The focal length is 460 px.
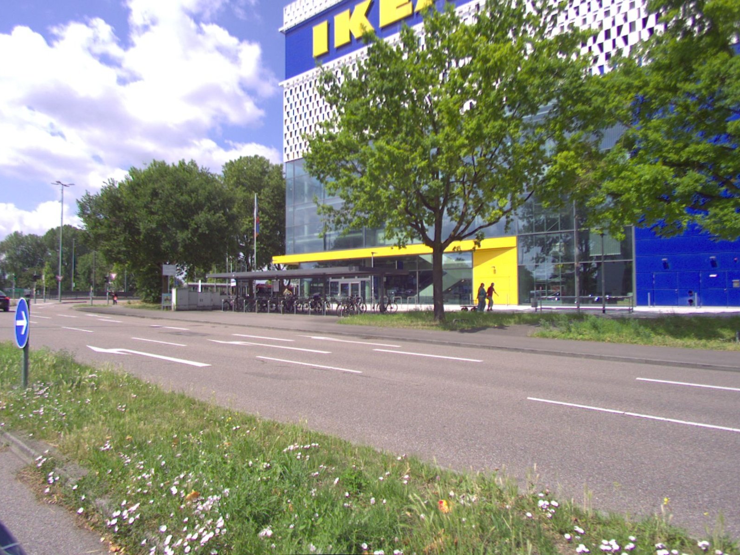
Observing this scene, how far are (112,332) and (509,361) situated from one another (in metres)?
13.9

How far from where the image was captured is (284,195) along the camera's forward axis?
65246 mm

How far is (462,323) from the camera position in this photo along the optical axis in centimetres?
2116

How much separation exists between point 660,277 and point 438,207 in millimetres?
17623

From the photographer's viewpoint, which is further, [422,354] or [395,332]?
[395,332]

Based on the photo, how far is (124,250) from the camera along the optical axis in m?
32.2

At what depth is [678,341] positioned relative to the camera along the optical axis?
49.4 ft

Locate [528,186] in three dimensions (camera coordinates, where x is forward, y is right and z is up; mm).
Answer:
(19403, 6465, 3627)

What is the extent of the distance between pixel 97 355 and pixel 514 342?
39.4ft

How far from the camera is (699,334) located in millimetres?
16351

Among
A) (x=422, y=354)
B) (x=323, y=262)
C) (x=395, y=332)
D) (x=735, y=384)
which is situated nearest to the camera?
(x=735, y=384)

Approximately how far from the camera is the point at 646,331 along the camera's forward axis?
49.2ft

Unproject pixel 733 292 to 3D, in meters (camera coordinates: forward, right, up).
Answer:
(28.12, 20.85, -0.83)

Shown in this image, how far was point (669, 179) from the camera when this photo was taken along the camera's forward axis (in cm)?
1410

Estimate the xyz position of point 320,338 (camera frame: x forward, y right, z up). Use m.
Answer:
(16.29, -1.79, -2.12)

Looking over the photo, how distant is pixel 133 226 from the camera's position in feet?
104

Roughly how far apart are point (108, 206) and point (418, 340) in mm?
25838

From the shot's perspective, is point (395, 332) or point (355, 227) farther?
point (355, 227)

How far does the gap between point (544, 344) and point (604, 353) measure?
83.8 inches

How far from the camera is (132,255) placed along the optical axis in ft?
113

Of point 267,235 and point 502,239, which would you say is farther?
point 267,235

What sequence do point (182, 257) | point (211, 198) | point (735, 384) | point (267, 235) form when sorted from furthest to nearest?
point (267, 235) → point (182, 257) → point (211, 198) → point (735, 384)

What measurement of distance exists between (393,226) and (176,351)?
11665 millimetres
